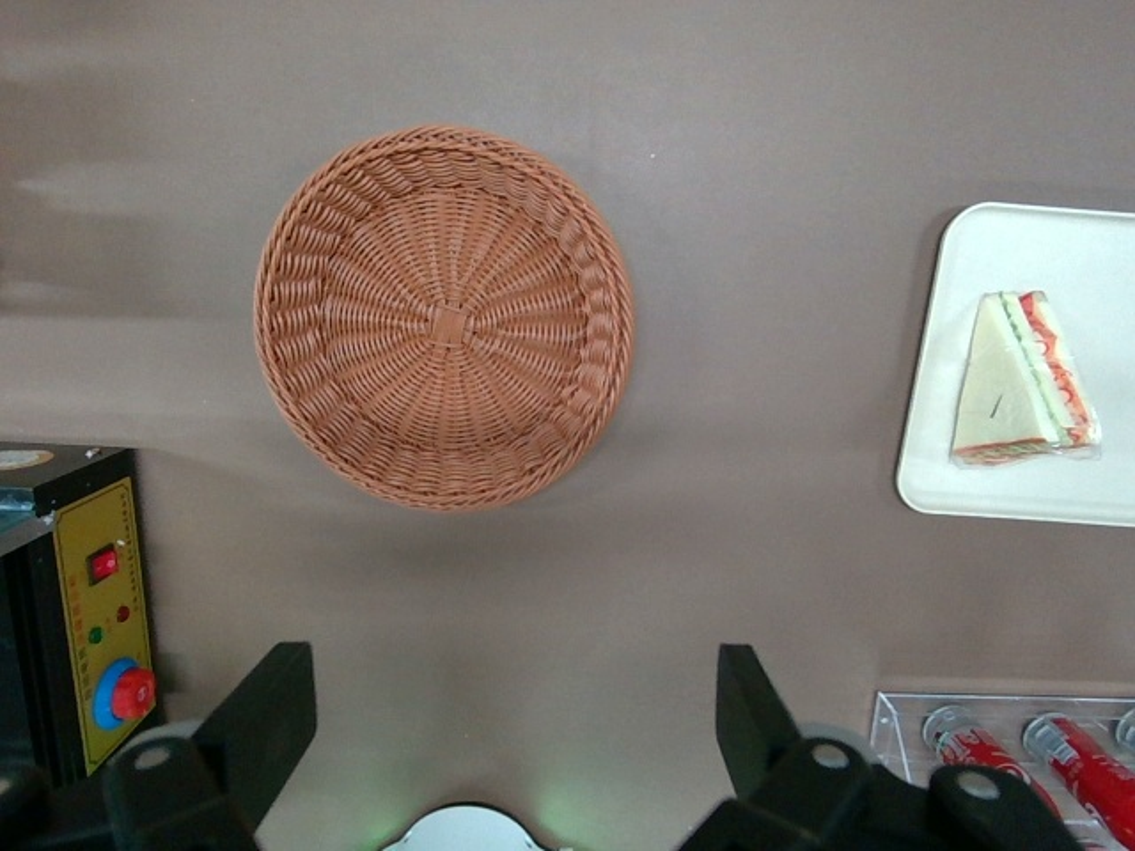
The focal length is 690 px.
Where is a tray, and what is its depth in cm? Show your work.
Pixel: (1100, 247)
Opposite edges: (1013, 517), (1035, 206)
Size in the image = √((1035 - 1013)² + (517 - 206)²) = 312 px
Actual size ≈ 26.8 cm
Distance = focal length × actual size / size in the image = 690 × 26.8 / 312 = 59.3 cm
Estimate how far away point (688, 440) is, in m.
0.605
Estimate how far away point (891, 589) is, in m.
0.638
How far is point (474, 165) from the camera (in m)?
0.515
